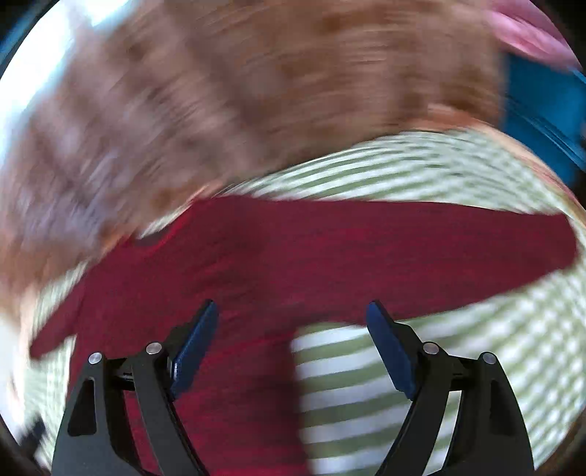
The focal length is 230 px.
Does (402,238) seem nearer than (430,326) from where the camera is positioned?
No

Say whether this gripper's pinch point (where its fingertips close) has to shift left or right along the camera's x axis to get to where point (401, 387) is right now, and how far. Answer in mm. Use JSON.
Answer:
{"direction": "right", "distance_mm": 38}

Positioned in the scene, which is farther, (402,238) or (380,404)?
(402,238)

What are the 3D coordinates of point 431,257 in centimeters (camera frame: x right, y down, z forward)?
(13.6, 1.4, 19.4)

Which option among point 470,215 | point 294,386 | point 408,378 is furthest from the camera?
point 470,215

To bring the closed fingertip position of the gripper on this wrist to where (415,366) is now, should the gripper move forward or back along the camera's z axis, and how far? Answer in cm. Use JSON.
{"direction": "back", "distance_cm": 6.7}

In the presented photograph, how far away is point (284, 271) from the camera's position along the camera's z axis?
0.741ft

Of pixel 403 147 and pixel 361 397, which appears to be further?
pixel 403 147

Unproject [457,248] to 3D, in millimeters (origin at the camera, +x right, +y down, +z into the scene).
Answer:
(170, 4, 191)

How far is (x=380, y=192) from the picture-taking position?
273 mm

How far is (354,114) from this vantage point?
0.377 metres

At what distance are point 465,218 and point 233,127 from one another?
0.340 metres

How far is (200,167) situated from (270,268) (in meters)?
0.277

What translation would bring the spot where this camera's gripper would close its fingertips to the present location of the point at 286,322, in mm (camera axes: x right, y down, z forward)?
(-7, 32, 59)

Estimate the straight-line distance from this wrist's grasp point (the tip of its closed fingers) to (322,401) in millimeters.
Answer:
81

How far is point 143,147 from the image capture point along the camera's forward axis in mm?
316

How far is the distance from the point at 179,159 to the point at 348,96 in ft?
1.104

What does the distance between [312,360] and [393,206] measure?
0.195 m

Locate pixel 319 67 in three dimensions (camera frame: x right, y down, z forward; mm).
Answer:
(44, -299, 295)

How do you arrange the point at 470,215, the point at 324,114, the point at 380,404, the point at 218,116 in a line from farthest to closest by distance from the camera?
the point at 324,114, the point at 218,116, the point at 470,215, the point at 380,404

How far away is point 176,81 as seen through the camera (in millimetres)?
243

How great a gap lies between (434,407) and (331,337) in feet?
0.443

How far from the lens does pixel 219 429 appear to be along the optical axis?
0.394 feet

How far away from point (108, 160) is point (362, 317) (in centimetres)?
47.6

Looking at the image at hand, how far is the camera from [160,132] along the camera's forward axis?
301 mm

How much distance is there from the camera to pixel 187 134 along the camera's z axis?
0.320m

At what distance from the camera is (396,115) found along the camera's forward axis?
14.84 inches
